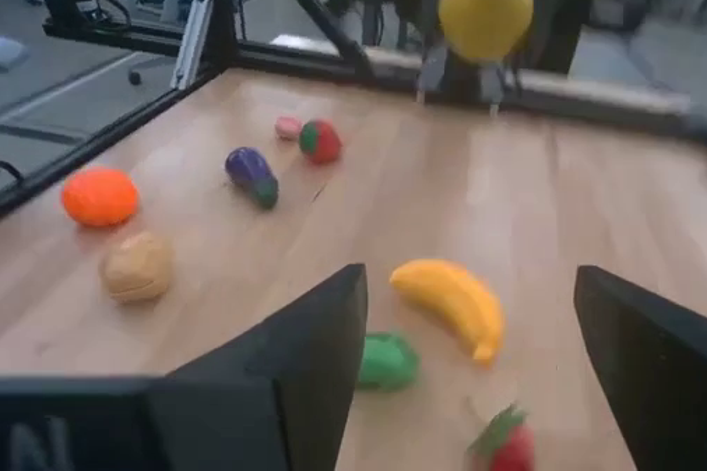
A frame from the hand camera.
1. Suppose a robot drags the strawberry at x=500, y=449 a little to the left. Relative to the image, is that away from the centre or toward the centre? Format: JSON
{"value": "toward the centre"}
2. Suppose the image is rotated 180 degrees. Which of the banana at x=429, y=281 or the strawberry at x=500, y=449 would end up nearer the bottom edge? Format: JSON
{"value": "the banana"}
